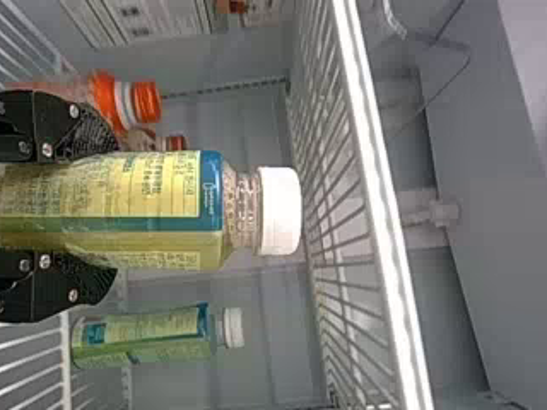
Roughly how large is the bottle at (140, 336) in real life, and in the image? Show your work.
Real size ≈ 17.1 cm
Endpoints: (73, 342), (242, 328)
Size in pixels = √((242 − 73)² + (342 − 328)²) = 170 px
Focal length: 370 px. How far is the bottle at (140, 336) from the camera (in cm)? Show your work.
Distance from the camera = focal length × real size / size in pixels = 370 × 17.1 / 170 = 37.2 cm
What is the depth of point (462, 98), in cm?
44.9
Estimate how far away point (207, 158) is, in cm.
15.1
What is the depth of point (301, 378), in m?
0.524
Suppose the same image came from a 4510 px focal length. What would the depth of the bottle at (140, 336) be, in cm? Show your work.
Distance from the camera = focal length × real size / size in pixels = 4510 × 17.1 / 170 = 453.7 cm
